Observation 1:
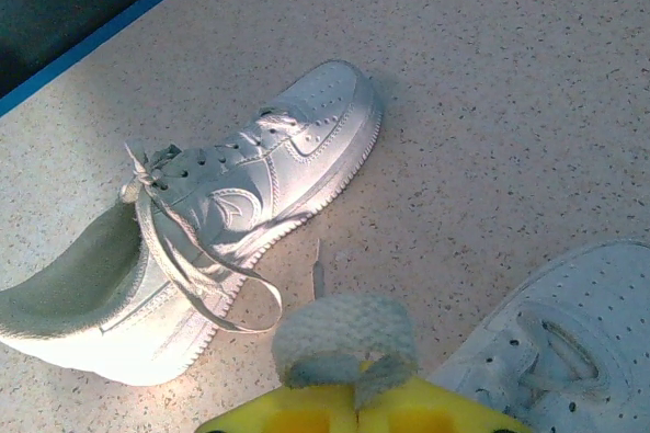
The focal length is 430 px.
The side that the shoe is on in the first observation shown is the left.
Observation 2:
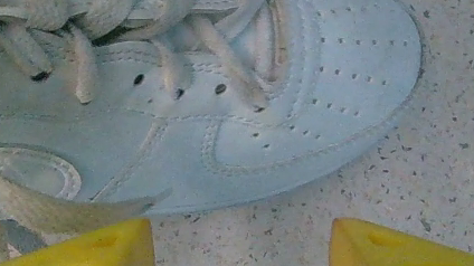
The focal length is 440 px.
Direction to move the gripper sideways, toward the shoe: left.
